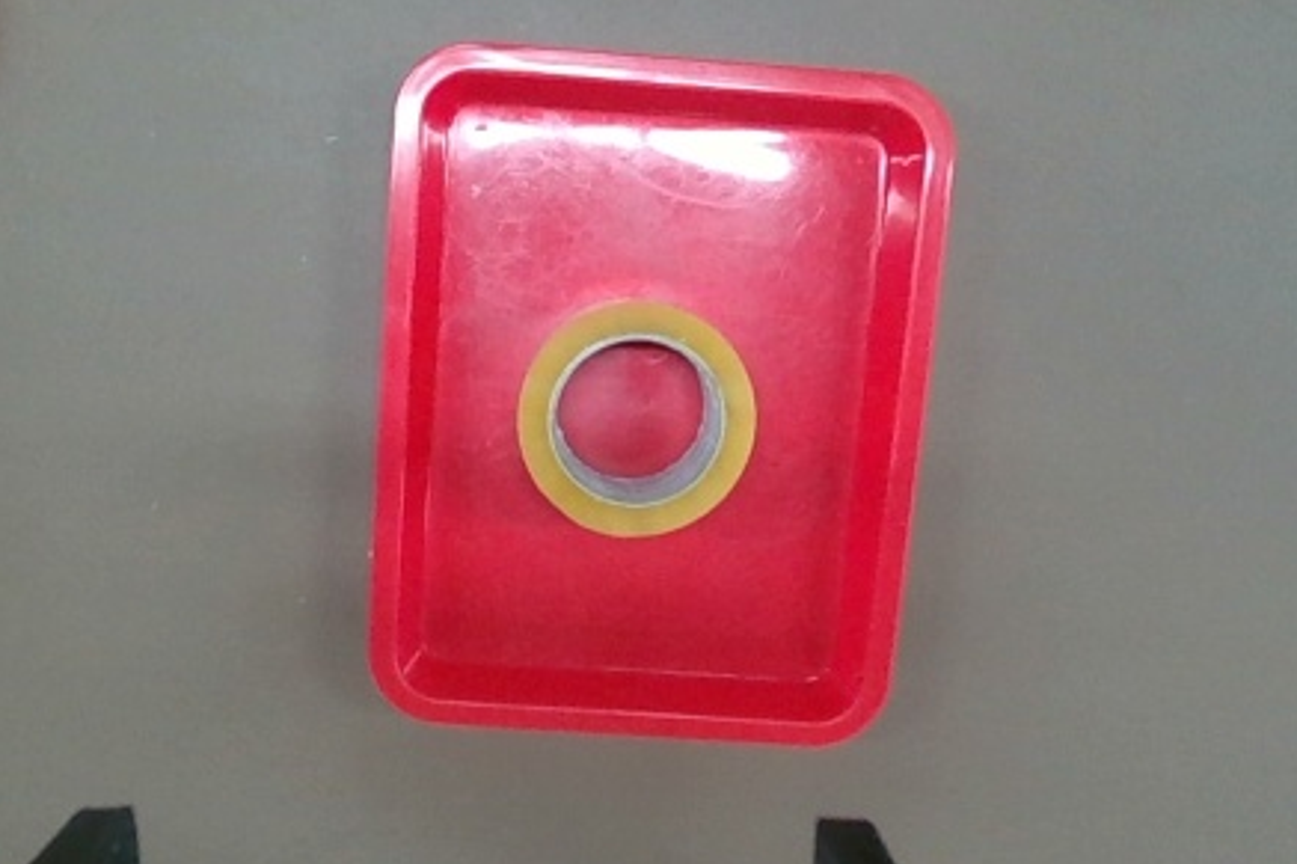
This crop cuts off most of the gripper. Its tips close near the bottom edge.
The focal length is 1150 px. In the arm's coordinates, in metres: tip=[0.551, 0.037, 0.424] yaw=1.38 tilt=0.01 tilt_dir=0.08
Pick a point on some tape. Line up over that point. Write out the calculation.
Tape: pixel (657, 503)
Where the gripper would land: (530, 448)
Gap right in the picture ≈ 0.061 m
Gap up in the picture ≈ -0.027 m
Picture right, in the arm's axes = (cos(yaw), sin(yaw)) = (cos(1.38), sin(1.38)) = (0.190, 0.982)
Picture up, in the arm's axes = (-sin(yaw), cos(yaw)) = (-0.982, 0.190)
Move = gap right × picture right + gap up × picture up = 0.061 × (0.190, 0.982) + (-0.027) × (-0.982, 0.190) = (0.038, 0.055) m
Target = tip + move = (0.551, 0.037) + (0.038, 0.055) = (0.589, 0.092) m
Distance to move = √(0.038² + 0.055²) = 0.067 m
Lined up before the move (within 0.02 m)? 0.067 ≥ 0.02, so no
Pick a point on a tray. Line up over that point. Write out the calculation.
Tray: pixel (684, 212)
Where the gripper would land: (530, 448)
Gap right in the picture ≈ 0.077 m
Gap up in the picture ≈ 0.113 m
Picture right, in the arm's axes = (cos(yaw), sin(yaw)) = (cos(1.38), sin(1.38)) = (0.190, 0.982)
Picture up, in the arm's axes = (-sin(yaw), cos(yaw)) = (-0.982, 0.190)
Move = gap right × picture right + gap up × picture up = 0.077 × (0.190, 0.982) + 0.113 × (-0.982, 0.190) = (-0.096, 0.097) m
Target = tip + move = (0.551, 0.037) + (-0.096, 0.097) = (0.455, 0.134) m
Distance to move = √((-0.096)² + 0.097²) = 0.136 m
Lined up before the move (within 0.02 m)? 0.136 ≥ 0.02, so no
